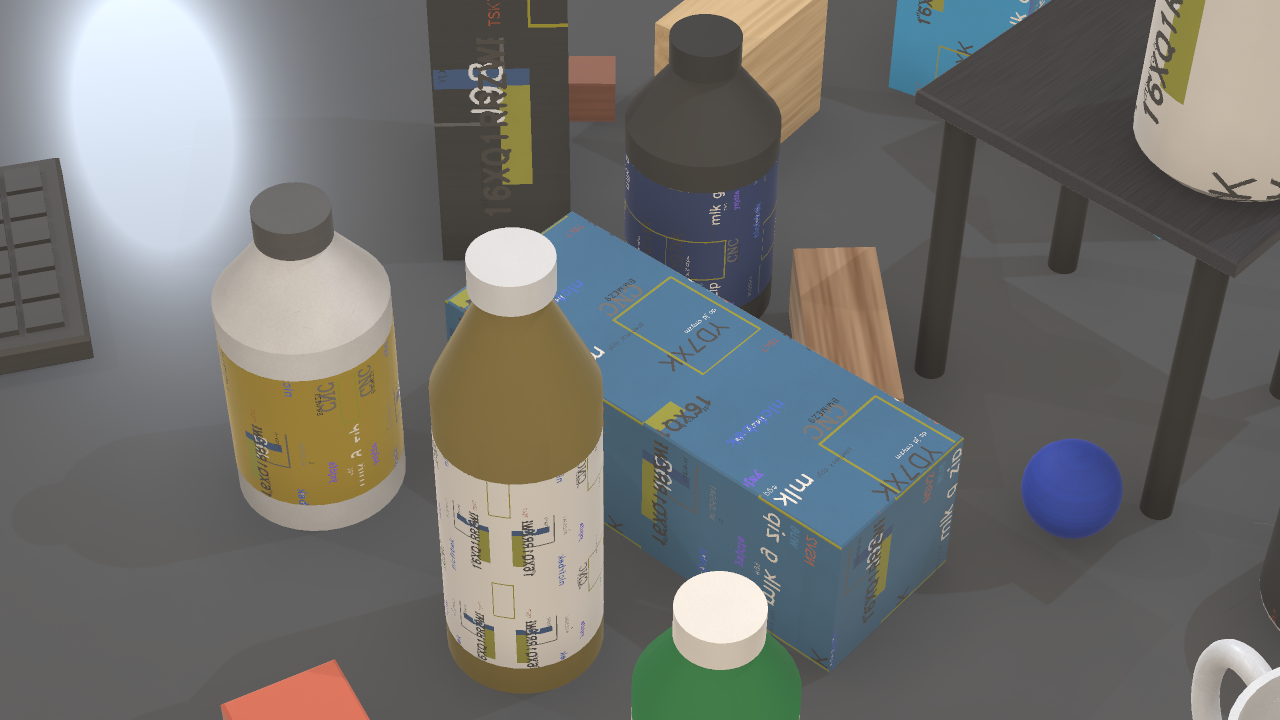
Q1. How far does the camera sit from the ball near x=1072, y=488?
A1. 90.1 centimeters.

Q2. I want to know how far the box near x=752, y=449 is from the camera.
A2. 86.3 centimeters.

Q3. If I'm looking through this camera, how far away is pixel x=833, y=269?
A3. 99.0 centimeters.

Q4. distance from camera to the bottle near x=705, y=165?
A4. 94.5 centimeters.

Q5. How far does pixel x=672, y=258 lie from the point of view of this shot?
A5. 98.2 centimeters.

